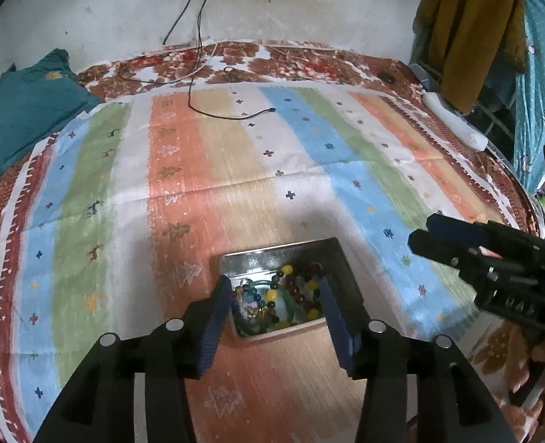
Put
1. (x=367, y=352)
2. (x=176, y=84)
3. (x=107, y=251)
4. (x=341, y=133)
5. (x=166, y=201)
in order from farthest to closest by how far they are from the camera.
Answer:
(x=176, y=84) → (x=341, y=133) → (x=166, y=201) → (x=107, y=251) → (x=367, y=352)

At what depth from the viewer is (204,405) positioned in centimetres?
18.4

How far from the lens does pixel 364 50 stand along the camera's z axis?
921 millimetres

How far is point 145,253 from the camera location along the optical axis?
0.283m

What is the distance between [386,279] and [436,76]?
127.8 centimetres

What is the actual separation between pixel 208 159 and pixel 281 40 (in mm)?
811

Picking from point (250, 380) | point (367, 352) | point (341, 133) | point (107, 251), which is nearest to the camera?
point (367, 352)

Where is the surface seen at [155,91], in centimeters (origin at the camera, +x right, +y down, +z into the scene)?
(-34.6, -38.3, 55.4)

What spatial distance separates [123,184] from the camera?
0.344 meters

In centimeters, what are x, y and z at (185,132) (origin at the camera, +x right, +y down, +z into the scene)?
(-18.7, -19.0, 45.3)

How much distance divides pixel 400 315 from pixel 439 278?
123mm

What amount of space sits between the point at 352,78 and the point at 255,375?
1045mm

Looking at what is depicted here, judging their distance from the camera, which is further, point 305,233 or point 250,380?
point 305,233

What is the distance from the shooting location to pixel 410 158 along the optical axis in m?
0.541

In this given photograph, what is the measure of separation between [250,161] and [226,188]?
8.3 centimetres

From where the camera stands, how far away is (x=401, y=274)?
12.63 inches

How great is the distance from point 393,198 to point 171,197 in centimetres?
41.3

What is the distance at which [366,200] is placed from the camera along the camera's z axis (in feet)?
1.350

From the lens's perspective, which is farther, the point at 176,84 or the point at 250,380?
the point at 176,84

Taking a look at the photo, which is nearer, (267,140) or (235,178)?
(235,178)

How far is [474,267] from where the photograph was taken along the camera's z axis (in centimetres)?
9.4

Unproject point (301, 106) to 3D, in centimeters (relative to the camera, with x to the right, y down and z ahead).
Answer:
(7.9, -31.8, 59.3)

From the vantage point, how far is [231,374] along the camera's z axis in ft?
0.702
